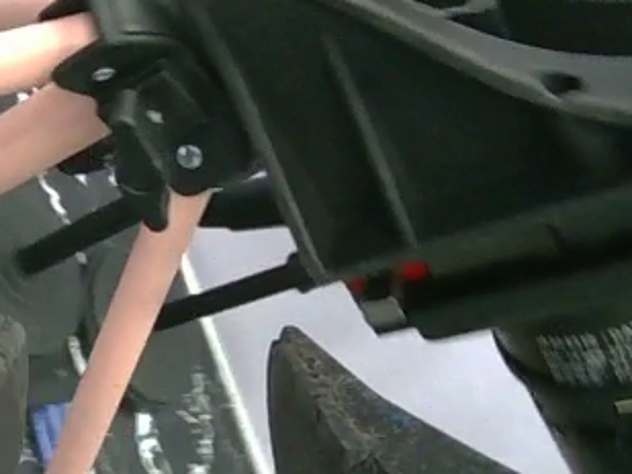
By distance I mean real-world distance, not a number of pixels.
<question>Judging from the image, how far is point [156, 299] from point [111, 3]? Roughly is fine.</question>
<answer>About 3 in</answer>
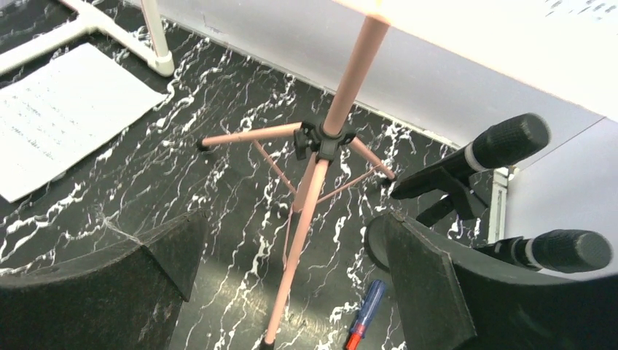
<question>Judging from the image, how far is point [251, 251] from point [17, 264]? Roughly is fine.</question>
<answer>About 13 in</answer>
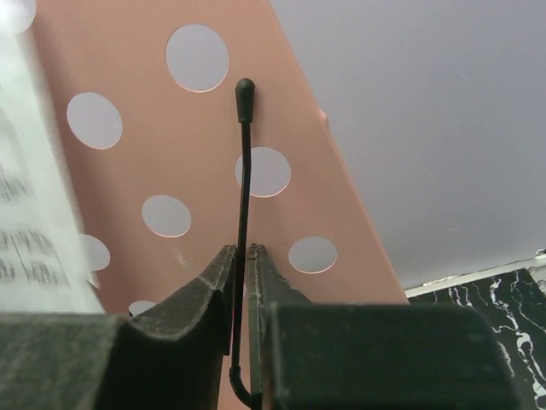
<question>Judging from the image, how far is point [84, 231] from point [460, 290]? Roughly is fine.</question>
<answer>About 27 in</answer>
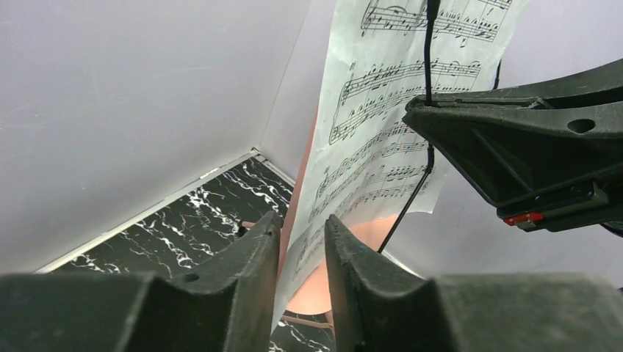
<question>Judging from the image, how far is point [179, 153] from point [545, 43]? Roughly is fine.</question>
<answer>About 30 in</answer>
